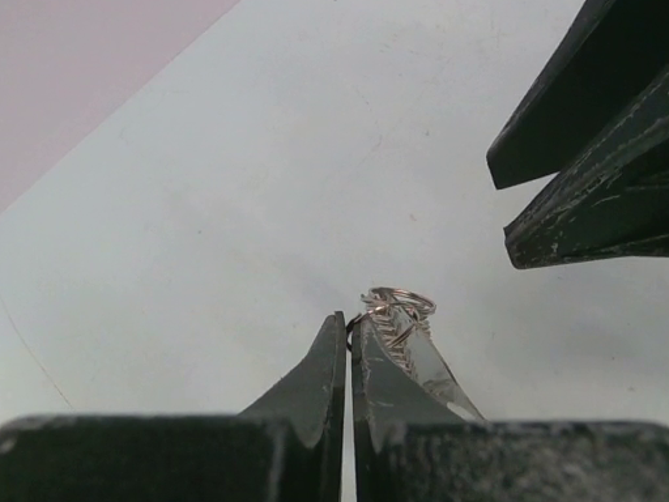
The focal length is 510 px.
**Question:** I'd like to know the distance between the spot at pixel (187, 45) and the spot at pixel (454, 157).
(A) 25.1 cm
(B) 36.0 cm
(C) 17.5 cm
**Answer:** B

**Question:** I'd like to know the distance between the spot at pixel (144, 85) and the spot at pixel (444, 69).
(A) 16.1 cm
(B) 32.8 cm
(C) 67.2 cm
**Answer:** B

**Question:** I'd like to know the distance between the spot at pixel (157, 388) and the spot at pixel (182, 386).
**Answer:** 1.9 cm.

